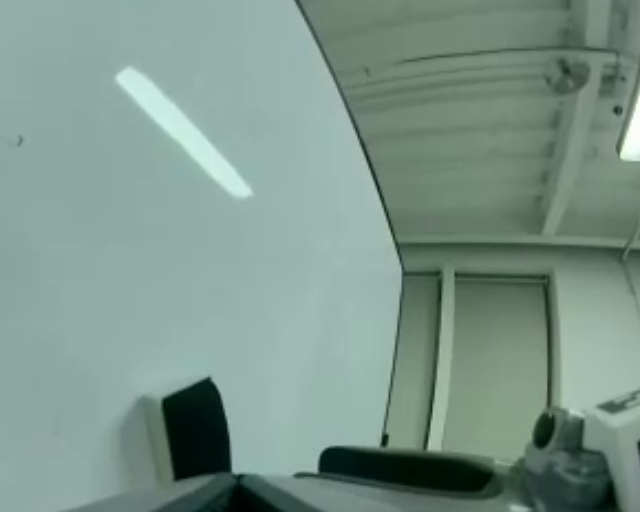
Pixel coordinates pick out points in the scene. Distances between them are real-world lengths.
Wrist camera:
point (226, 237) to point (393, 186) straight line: 87.5 inches
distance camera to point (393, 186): 93.5 inches
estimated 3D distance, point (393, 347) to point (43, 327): 38.1 inches
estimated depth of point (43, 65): 5.5 inches
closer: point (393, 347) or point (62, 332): Point (62, 332)
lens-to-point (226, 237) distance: 11.1 inches
